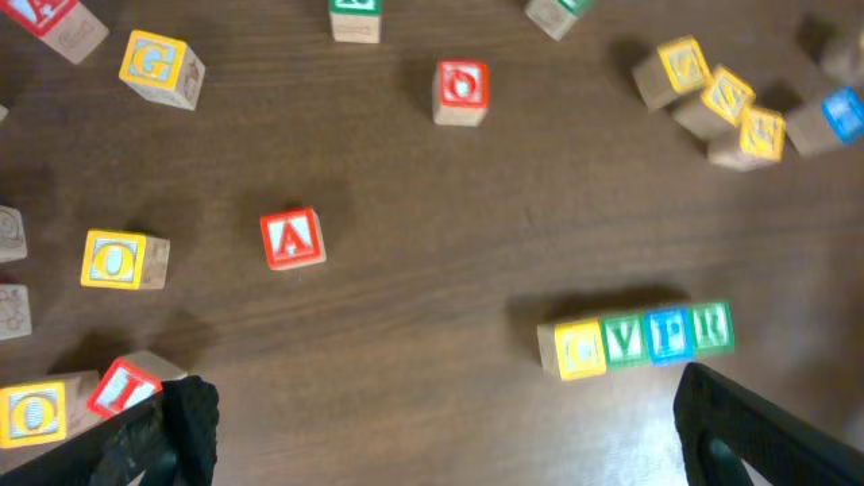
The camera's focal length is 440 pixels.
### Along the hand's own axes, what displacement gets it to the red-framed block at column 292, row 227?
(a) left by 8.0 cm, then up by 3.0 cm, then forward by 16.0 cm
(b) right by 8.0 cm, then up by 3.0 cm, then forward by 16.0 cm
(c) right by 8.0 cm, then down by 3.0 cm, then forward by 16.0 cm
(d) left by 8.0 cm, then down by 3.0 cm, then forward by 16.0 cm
(d)

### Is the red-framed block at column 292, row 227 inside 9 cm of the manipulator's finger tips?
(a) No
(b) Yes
(a)

